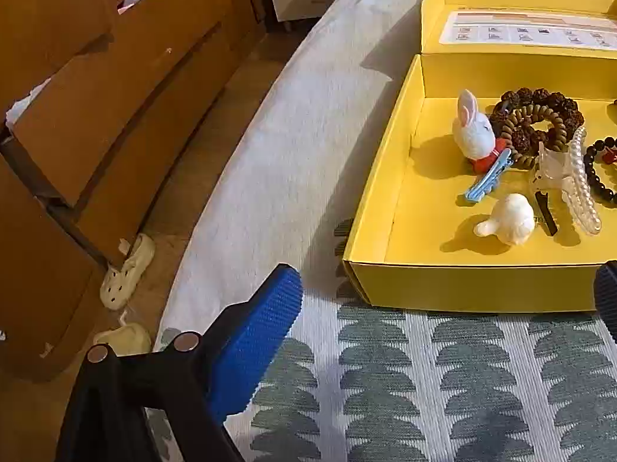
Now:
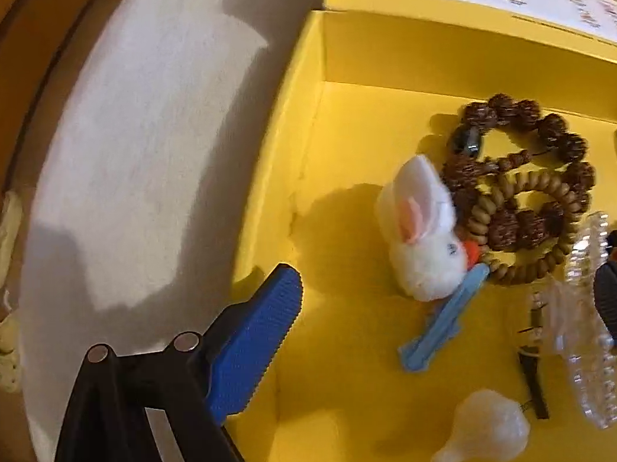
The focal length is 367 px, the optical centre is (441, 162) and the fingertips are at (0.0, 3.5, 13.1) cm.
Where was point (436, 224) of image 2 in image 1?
[475, 116]
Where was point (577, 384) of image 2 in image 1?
[572, 206]
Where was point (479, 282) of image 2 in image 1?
[508, 162]
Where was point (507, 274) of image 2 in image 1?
[526, 161]
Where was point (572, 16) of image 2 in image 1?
[564, 41]
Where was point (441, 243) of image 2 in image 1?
[479, 125]
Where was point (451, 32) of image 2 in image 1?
[489, 57]
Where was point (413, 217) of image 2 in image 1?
[465, 113]
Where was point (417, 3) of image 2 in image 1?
[470, 47]
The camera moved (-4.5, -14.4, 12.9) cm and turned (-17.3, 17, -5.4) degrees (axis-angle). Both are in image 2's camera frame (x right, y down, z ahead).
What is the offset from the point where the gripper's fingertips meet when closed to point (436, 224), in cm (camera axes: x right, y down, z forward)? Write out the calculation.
Match in image 1: (475, 116)
Lens distortion: small
Corrected for the turn = (475, 116) rotated by (17.3, -17, 5.4) degrees = (373, -9)
Disparity in y = -9 − 224 = -233 px
Pixels from centre = -9 − 162 = -171 px
Depth = (focal length × move down − pixels from centre × move ahead) ÷ disparity = (367 × (-14.4) − (-171) × 12.9) ÷ (-233) = (-5284.8 − (-2205.9)) ÷ (-233) = -3078.9 ÷ (-233) = 13.2 cm
Right of the camera = (x − centre x) × depth ÷ focal length = (436 − 441) × 13.2 ÷ 367 = -0.2 cm
Down from the camera = (y − centre y) × depth ÷ focal length = (224 − 162) × 13.2 ÷ 367 = 2.2 cm
Offset = (right, down, depth) − fingertips = (-0.2, 2.2, 13.2) − (0.0, 3.5, 13.1) = (-0.2, -1.3, 0.1) cm
Would the fingertips close on that exact spot? maybe
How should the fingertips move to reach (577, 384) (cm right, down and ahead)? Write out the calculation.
Match in image 1: (572, 206)
Lens distortion: too large to triangulate
Estimated depth ≈ 13.5 cm
Right of the camera ≈ 6.2 cm
Down from the camera ≈ 10.0 cm
Offset = (right, down, depth) − fingertips = (6.2, 10.0, 13.5) − (0.0, 3.5, 13.1) = (6.2, 6.5, 0.4) cm
Would the fingertips close on that exact spot? no
